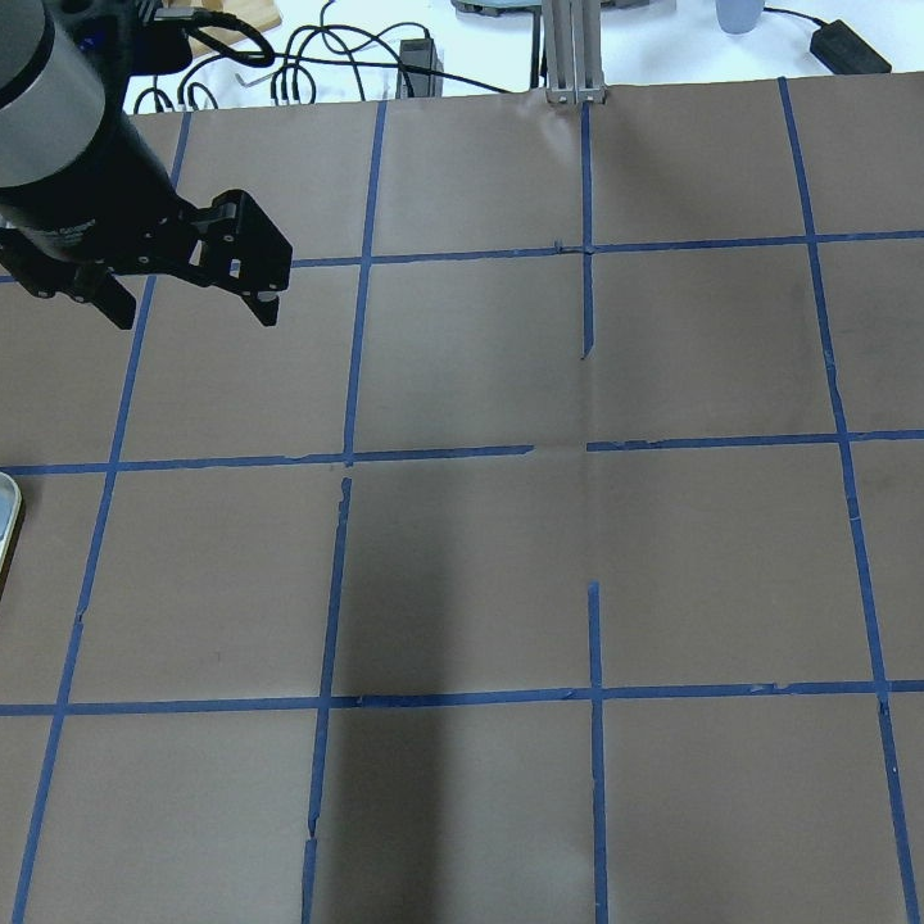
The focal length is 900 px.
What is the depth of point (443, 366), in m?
0.934
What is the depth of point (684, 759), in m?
0.758
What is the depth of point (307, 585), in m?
0.839
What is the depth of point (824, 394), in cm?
89.6
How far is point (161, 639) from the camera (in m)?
0.828
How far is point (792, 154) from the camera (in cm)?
102.1
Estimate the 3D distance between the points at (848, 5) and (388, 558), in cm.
97.6
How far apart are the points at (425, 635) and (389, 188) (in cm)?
52.8
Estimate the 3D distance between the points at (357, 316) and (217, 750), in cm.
45.2
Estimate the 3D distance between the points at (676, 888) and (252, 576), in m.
0.470
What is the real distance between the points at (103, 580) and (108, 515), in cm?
6.5
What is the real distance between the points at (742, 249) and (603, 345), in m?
0.190
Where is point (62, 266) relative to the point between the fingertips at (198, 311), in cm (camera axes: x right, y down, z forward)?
-6.0, -1.8, -4.4
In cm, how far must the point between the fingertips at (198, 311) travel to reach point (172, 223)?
10.9
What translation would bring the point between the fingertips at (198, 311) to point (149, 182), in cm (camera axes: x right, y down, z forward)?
2.9, -4.1, -12.5
